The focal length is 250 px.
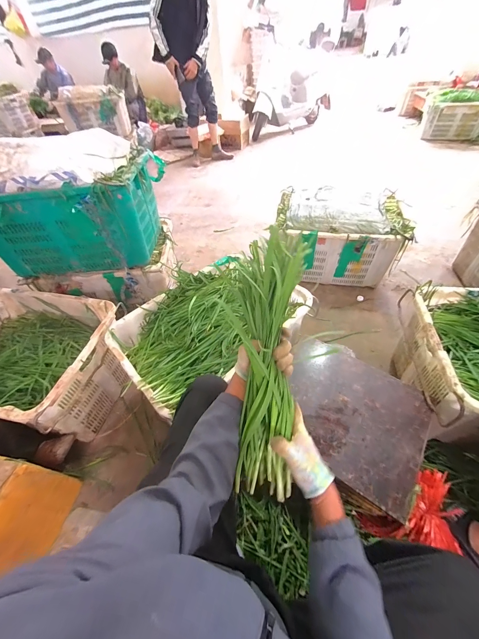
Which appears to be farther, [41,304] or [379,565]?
[41,304]

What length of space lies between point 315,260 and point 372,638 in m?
1.321

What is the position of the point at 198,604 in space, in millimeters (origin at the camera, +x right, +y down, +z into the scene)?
(-40, 275, 246)

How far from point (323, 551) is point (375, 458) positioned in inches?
15.38

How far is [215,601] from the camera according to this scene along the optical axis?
0.844ft

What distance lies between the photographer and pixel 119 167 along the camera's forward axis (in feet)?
3.280

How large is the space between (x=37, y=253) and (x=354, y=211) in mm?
1468

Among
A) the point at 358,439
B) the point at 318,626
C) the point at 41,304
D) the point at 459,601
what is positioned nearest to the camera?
the point at 318,626

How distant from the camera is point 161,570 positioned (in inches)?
10.43

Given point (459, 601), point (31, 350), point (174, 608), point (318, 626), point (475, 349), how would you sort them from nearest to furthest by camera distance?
point (174, 608) → point (318, 626) → point (459, 601) → point (475, 349) → point (31, 350)

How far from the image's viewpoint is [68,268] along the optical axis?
3.736ft

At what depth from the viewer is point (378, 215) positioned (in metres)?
1.259

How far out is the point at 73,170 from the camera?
2.922 ft

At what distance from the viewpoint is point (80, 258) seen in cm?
109.8

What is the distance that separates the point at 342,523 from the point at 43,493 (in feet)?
2.744

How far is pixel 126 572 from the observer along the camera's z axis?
0.235 m

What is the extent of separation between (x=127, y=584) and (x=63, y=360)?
1003 millimetres

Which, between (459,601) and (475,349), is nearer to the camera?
(459,601)

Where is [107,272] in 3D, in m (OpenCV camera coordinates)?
(-0.600, -0.215, 1.162)

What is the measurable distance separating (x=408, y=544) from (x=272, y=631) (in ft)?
1.164

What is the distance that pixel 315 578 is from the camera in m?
0.370

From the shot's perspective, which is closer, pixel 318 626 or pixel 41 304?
pixel 318 626

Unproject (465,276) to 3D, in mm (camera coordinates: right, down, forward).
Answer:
(1251, -236, 1411)
